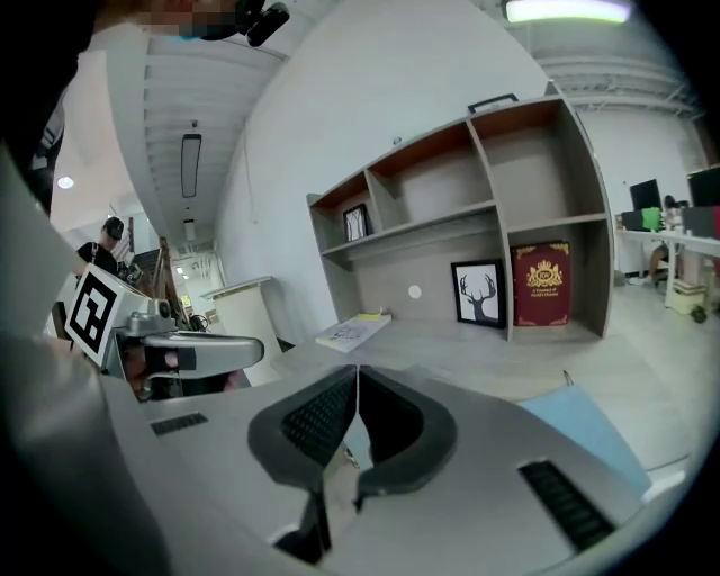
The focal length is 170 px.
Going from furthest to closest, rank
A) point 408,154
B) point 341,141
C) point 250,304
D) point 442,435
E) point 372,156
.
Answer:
point 250,304
point 341,141
point 372,156
point 408,154
point 442,435

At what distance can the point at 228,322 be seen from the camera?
0.838m

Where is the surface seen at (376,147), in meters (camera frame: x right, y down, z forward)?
(0.059, -0.521, 0.540)

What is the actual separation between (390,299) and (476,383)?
1.498 ft

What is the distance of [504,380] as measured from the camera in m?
0.238

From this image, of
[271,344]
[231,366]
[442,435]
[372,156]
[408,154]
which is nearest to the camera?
[442,435]

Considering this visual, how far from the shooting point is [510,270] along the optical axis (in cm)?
30.4

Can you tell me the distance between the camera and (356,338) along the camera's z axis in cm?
57.1

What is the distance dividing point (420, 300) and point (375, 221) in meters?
0.353

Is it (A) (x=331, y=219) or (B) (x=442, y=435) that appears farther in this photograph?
(A) (x=331, y=219)

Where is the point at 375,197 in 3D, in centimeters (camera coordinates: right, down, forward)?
(4.3, -26.3, 47.3)

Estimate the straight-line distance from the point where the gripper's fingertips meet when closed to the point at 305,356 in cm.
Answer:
51.8

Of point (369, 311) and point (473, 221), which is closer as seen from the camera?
point (473, 221)

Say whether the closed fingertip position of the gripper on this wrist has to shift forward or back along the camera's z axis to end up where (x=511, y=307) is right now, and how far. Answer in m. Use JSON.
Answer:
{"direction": "forward", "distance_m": 0.210}

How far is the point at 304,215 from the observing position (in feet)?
2.988

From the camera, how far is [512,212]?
0.350m

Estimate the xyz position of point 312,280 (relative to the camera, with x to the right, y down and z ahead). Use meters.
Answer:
(-0.299, -0.029, 1.022)

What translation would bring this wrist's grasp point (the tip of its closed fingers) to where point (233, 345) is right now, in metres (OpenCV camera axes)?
(-0.100, -0.002, 0.012)

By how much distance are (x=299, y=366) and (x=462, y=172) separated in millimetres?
770

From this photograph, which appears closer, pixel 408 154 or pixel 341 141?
pixel 408 154

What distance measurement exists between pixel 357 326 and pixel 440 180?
596 mm

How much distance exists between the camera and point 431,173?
460 mm

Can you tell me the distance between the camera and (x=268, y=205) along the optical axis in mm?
1174

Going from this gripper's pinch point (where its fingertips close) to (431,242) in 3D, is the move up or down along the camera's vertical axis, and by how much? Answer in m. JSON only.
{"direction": "up", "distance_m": 0.192}

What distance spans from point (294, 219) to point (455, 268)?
37.04 inches

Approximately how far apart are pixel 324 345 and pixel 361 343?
146 millimetres

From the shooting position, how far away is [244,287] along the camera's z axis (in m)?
0.861
